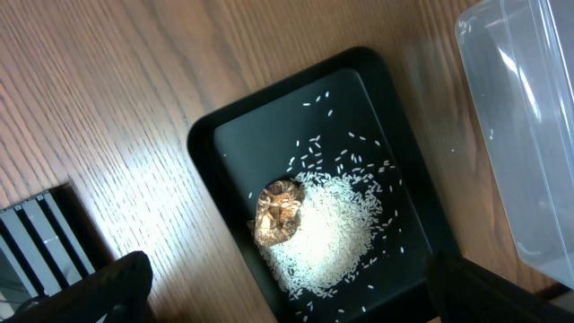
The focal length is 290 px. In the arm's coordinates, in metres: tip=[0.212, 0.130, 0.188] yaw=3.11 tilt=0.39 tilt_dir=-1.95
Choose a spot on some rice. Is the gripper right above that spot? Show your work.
Rice: pixel (336, 224)
Spot straight below the gripper: (260, 178)
Gap right in the picture ≈ 0.080 m
Gap up in the picture ≈ -0.050 m
Picture right, in the arm's axes = (cos(yaw), sin(yaw)) = (cos(3.11), sin(3.11)) = (-1.000, 0.032)
Picture up, in the arm's axes = (-sin(yaw), cos(yaw)) = (-0.032, -1.000)
Move = gap right · picture right + gap up · picture up = 0.080 · (-1.000, 0.032) + (-0.050) · (-0.032, -1.000) = (-0.078, 0.053) m
Target = tip + move = (0.212, 0.130) + (-0.078, 0.053) = (0.134, 0.183) m
Distance to move = √((-0.078)² + 0.053²) = 0.094 m
Lined up (within 0.02 m)? 0.094 ≥ 0.02, so no
